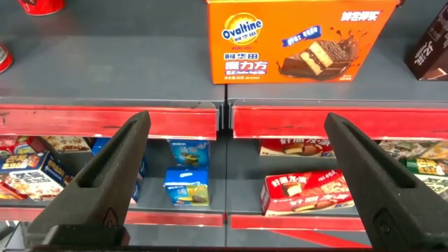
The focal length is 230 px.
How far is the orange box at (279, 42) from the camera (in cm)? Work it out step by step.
True span ≈ 16.8 cm
Edges: (209, 42), (374, 42)
Span in pixels = 374 - 209 = 165 px
Depth = focal length × true span / span in pixels = 230 × 16.8 / 165 = 23.4 cm
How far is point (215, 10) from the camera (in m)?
0.21
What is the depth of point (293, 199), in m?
0.48
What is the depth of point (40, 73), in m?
0.30
